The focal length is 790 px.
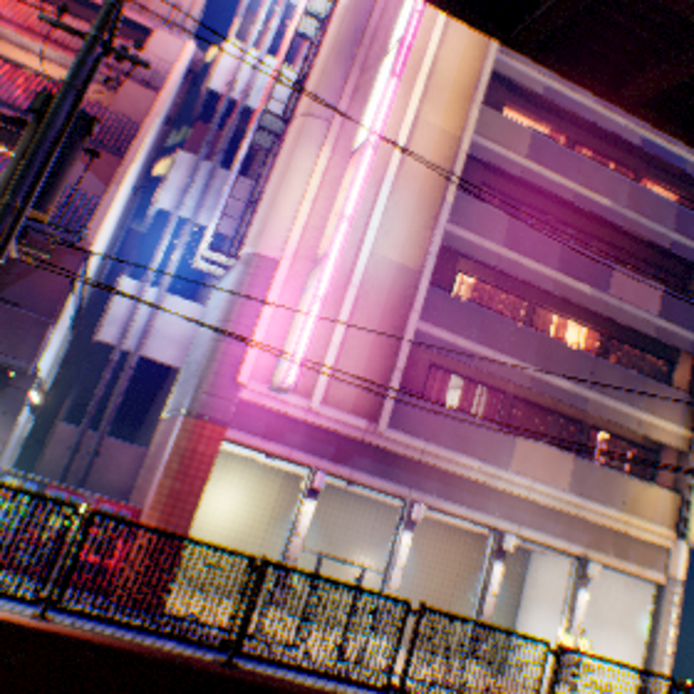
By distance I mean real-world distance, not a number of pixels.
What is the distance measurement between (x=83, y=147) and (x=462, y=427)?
14166 millimetres

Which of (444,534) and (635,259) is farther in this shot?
(444,534)

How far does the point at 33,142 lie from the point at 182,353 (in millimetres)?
14835

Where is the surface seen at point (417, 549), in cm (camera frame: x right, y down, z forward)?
(271, 720, 2992)

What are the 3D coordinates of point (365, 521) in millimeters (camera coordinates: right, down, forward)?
(795, 6089, 29396)

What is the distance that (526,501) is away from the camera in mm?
23188

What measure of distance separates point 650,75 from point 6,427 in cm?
1590

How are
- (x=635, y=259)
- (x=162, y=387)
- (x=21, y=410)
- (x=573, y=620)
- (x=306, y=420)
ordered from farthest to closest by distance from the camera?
(x=162, y=387)
(x=635, y=259)
(x=573, y=620)
(x=306, y=420)
(x=21, y=410)

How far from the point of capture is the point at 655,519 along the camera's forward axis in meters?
24.3

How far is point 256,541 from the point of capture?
28.1m

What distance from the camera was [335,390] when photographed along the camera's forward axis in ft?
71.2

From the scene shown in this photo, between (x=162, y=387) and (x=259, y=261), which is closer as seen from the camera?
(x=259, y=261)

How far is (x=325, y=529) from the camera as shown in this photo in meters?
28.9

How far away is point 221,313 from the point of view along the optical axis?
21.6 meters

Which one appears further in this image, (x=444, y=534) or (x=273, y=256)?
(x=444, y=534)

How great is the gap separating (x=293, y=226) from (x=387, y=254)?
2928 mm

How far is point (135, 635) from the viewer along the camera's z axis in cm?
1761

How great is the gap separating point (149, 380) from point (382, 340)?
1049cm

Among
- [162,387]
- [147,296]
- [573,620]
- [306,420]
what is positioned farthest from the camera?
[162,387]

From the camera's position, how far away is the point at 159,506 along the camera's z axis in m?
20.2

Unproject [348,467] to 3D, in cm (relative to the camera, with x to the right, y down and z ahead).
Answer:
(12, 307, 2161)

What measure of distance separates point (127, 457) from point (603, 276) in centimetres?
1564

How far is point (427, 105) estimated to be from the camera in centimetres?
2362
